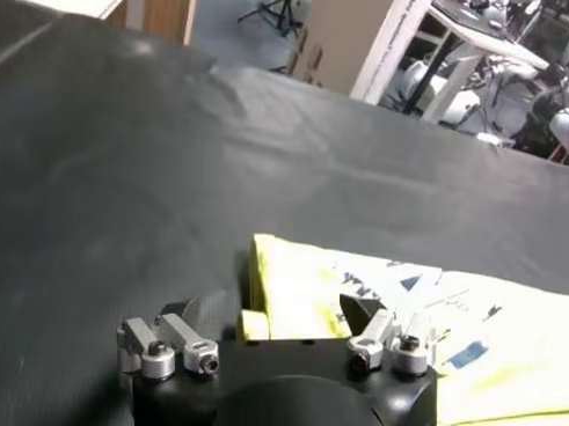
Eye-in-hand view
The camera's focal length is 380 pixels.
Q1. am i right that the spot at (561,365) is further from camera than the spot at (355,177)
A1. no

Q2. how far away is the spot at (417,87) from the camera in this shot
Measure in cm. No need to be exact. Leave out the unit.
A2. 247

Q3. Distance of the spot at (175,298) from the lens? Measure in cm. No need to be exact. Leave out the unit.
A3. 25

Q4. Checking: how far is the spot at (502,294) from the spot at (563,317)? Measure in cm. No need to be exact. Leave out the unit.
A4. 5

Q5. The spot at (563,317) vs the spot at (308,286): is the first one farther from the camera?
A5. yes

